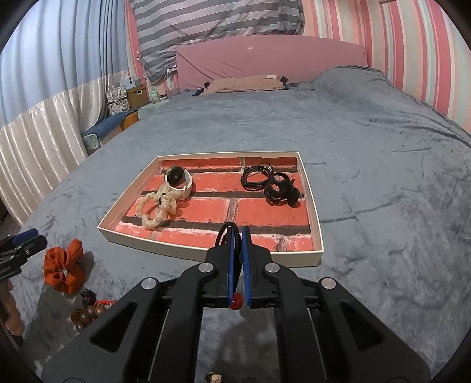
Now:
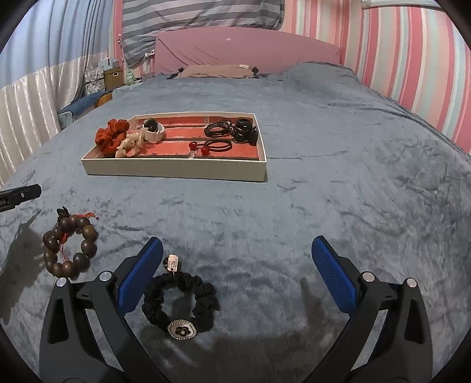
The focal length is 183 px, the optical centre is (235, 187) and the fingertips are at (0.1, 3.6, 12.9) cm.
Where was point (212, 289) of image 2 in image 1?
out of view
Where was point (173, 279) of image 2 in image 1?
out of view
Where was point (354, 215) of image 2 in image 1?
[408, 299]
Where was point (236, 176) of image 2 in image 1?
[286, 264]
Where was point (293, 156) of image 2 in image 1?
[347, 214]
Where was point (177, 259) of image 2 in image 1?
[221, 377]
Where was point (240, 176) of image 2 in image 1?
[294, 263]
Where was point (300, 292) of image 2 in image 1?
out of view
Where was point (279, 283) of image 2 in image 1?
out of view
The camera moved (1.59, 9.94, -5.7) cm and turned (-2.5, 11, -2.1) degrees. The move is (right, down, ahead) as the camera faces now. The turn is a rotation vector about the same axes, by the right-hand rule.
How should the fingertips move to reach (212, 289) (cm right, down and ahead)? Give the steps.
Match in image 1: out of view, so can't triangulate
Depth ~ 13.7 cm
Right of the camera ~ -2.0 cm
Down from the camera ~ 8.7 cm
Offset = (right, down, depth) - fingertips = (-2.0, 8.7, 13.7) - (0.1, 3.6, 12.9) = (-2.1, 5.1, 0.8) cm
Between the fingers? no
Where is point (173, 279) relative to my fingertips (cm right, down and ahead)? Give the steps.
Match in image 1: out of view, so can't triangulate
Depth ~ 14.1 cm
Right of the camera ~ -5.5 cm
Down from the camera ~ 8.2 cm
Offset = (right, down, depth) - fingertips = (-5.5, 8.2, 14.1) - (0.1, 3.6, 12.9) = (-5.6, 4.6, 1.2) cm
Between the fingers? no
